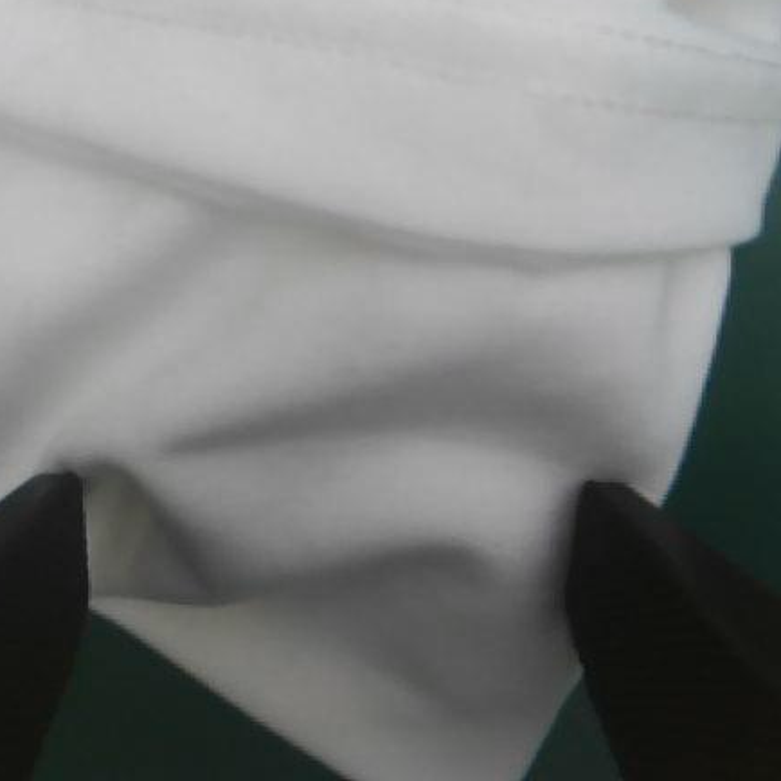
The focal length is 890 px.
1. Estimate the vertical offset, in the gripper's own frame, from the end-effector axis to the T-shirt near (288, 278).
up: 0.035 m
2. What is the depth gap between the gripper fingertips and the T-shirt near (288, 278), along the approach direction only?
0.011 m
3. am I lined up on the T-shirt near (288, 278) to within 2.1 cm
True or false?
false
